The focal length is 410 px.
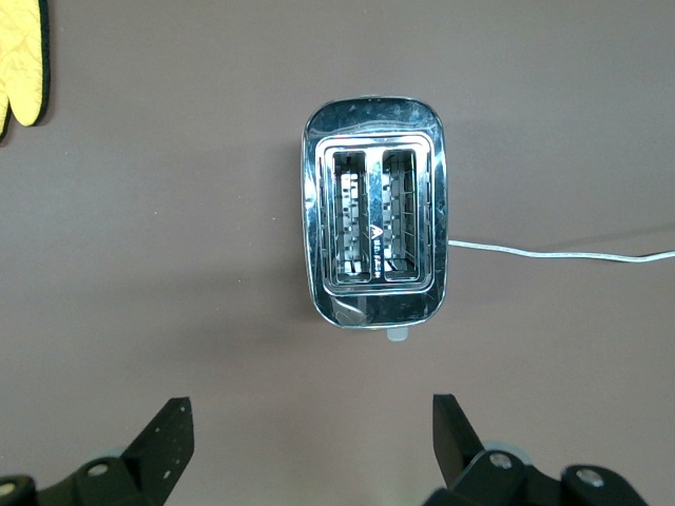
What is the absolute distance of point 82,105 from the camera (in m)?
0.597

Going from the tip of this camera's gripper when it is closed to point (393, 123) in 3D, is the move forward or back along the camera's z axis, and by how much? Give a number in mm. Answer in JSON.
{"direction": "forward", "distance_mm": 252}

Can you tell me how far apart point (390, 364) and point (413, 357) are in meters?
0.038

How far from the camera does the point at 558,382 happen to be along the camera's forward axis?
63.9cm

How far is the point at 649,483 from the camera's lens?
2.159 feet

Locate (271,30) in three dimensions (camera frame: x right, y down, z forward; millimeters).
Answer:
(-98, -322, 581)

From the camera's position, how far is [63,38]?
587 mm

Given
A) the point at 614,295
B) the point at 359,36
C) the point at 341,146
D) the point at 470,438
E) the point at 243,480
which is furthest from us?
the point at 243,480

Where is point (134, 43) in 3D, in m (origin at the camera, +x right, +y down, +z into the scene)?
(-0.298, -0.306, 0.586)

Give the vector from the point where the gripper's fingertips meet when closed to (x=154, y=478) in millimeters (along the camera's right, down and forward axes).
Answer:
(-44, 7, -44)

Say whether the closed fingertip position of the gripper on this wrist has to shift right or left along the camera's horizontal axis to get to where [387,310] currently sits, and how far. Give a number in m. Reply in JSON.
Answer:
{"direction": "right", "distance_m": 0.062}

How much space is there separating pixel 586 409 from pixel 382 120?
568mm

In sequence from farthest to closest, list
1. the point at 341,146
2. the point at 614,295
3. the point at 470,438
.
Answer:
1. the point at 614,295
2. the point at 341,146
3. the point at 470,438

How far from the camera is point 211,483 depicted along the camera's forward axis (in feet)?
2.192

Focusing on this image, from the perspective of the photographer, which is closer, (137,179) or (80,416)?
(137,179)

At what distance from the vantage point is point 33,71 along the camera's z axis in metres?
0.585

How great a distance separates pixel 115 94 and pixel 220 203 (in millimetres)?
221

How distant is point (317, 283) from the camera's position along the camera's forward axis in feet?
1.436

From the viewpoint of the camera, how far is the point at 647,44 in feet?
1.888

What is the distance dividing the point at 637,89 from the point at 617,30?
8.8cm

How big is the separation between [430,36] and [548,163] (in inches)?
9.95

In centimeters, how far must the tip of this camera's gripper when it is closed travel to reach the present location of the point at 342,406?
51.9

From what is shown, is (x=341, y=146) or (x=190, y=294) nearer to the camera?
(x=341, y=146)

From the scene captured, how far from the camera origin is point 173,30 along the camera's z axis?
1.912ft

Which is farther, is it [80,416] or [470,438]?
[80,416]

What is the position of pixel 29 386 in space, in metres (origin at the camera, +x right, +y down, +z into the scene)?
(-0.500, 0.212, 0.650)
